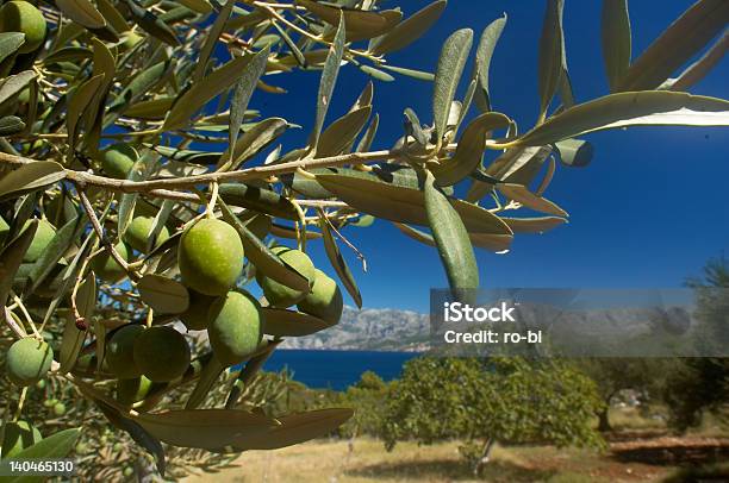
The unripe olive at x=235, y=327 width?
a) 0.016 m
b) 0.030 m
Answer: a
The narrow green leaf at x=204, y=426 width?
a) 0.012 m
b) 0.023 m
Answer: a
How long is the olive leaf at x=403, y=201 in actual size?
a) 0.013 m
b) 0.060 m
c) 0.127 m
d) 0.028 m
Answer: b
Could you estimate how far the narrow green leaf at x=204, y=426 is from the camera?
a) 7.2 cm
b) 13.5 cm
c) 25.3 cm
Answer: c
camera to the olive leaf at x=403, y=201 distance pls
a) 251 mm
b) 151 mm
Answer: a
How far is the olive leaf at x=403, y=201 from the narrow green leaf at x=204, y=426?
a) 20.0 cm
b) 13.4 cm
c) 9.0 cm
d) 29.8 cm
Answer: c
